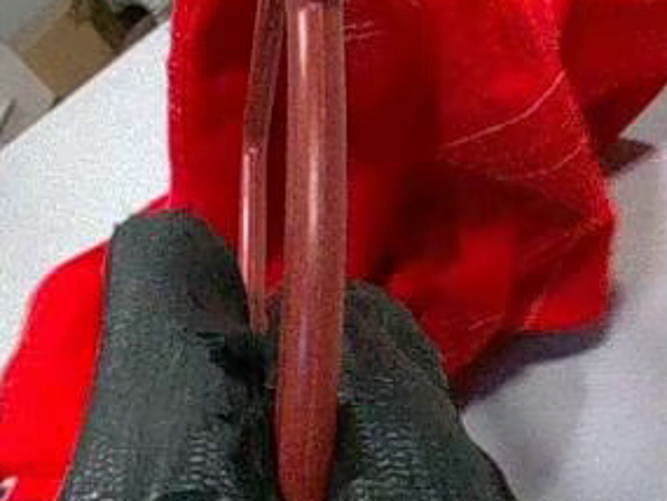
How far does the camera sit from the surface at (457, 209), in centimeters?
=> 20.5 centimeters
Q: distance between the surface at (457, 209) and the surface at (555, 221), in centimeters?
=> 2.0 centimeters
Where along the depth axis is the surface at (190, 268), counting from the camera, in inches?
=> 3.1 inches
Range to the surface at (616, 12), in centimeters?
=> 20.8 centimeters
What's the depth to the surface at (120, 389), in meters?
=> 0.064 meters
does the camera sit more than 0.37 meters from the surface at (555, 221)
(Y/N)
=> N
